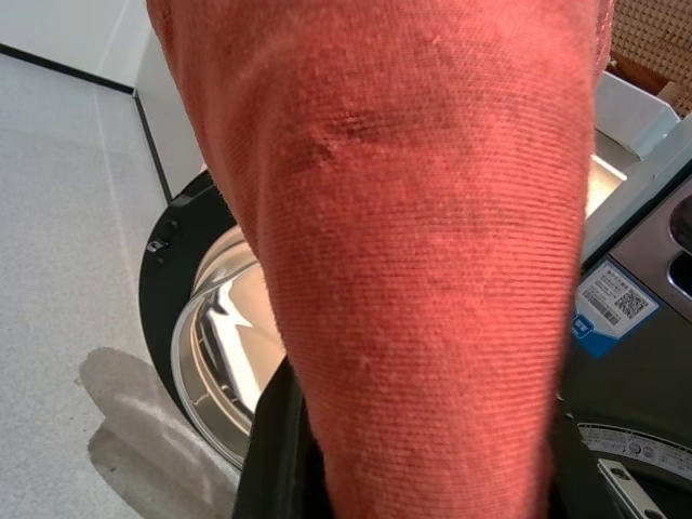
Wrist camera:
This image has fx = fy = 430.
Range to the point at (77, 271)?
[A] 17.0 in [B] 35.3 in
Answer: [B]
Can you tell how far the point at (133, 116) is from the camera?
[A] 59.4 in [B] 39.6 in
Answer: [A]
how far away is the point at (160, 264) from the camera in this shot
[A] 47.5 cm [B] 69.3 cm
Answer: [A]
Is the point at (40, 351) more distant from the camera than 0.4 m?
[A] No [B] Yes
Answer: [B]
